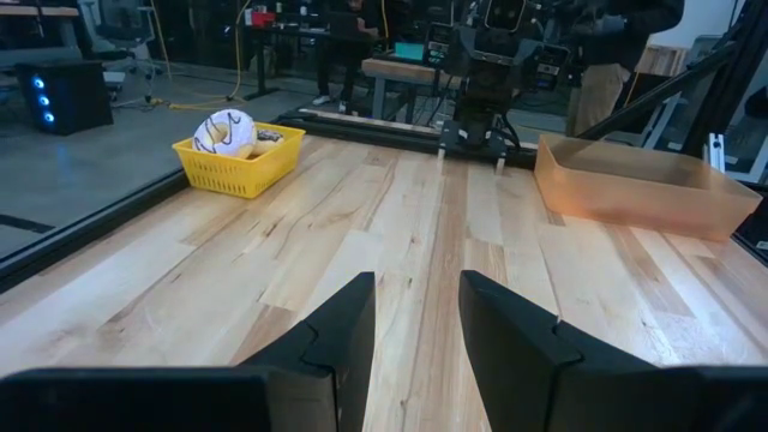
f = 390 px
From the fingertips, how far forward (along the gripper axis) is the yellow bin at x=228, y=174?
Around 0.370 meters

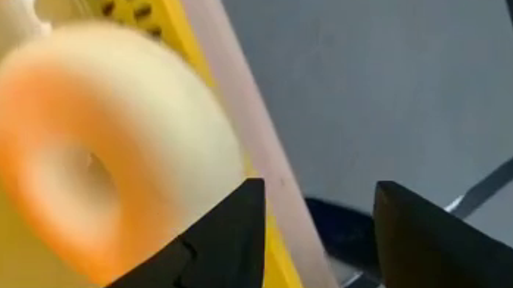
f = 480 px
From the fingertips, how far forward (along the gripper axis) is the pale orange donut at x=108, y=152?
Around 0.018 meters

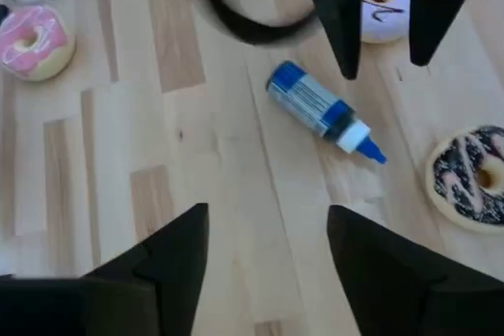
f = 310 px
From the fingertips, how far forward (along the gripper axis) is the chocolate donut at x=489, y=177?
Around 0.128 meters

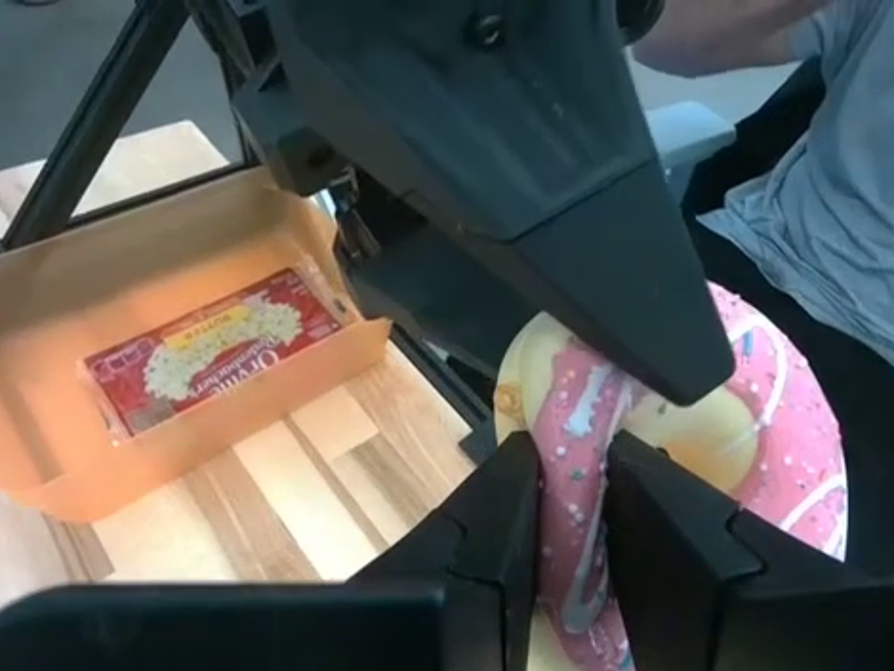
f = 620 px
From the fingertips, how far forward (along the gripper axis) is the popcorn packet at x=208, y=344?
Around 0.330 meters

